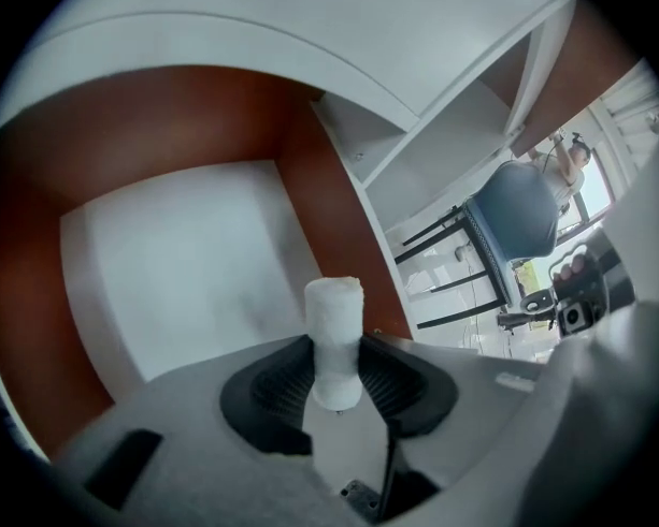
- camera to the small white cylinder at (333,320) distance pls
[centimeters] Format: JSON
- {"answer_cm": 9.1}
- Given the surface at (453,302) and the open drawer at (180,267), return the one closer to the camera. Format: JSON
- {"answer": "open drawer at (180,267)"}
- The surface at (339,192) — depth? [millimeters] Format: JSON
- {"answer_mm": 148}
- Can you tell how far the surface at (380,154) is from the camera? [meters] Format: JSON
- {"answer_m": 0.116}
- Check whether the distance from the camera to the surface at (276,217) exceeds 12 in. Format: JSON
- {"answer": false}
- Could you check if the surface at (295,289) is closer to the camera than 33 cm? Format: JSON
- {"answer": true}
